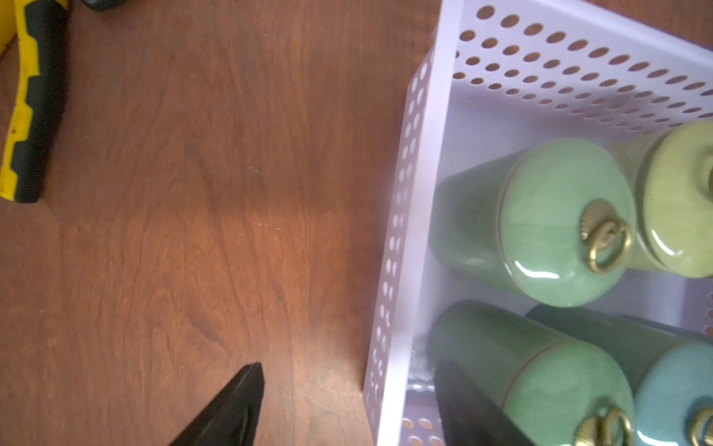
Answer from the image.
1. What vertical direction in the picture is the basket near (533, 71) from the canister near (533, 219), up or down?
up
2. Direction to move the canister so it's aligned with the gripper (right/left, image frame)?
left
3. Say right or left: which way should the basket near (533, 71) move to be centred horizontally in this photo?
left
